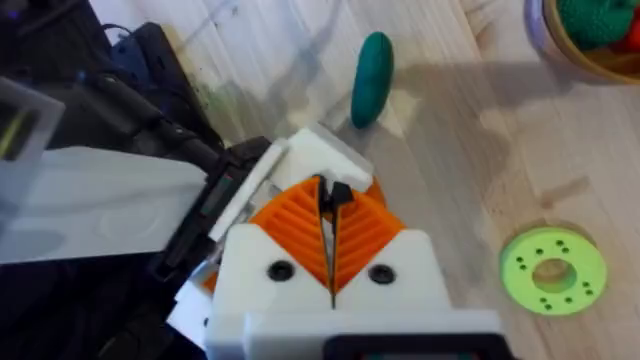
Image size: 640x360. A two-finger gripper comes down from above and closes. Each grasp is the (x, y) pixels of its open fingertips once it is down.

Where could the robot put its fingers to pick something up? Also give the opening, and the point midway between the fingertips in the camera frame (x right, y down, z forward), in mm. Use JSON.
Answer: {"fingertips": [[346, 78], [401, 86]], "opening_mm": 54, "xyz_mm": [48, -90, 357]}

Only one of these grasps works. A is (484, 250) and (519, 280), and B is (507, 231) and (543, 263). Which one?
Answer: B

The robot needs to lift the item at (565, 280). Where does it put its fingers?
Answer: [[496, 289], [547, 266]]

